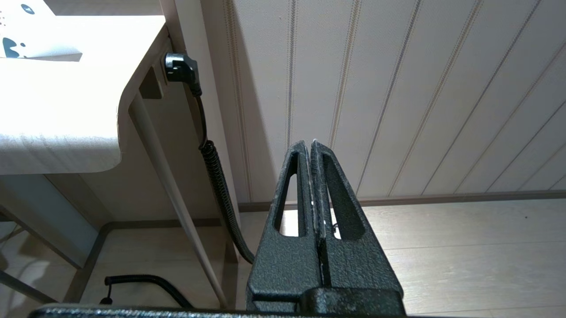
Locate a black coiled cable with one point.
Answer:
(216, 172)

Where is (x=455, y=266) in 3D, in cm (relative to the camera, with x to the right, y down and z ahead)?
(73.0, 46.5, 116.7)

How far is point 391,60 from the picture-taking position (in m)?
0.720

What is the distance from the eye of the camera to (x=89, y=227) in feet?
3.926

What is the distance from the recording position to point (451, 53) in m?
0.718

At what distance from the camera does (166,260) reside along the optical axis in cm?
120.7

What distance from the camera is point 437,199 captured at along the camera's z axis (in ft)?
4.335

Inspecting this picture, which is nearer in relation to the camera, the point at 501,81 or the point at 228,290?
the point at 501,81

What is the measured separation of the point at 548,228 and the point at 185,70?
167.3 centimetres

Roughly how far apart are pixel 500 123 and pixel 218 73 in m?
0.931

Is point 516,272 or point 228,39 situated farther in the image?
point 516,272

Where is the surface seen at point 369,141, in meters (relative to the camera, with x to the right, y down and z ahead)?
(0.297, -0.053, 0.961)

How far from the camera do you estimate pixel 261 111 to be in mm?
826

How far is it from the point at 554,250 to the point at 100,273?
6.397 feet

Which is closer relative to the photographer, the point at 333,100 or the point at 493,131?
the point at 333,100

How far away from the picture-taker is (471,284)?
1124mm

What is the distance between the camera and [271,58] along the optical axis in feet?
2.278

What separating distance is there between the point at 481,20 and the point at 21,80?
2.814ft
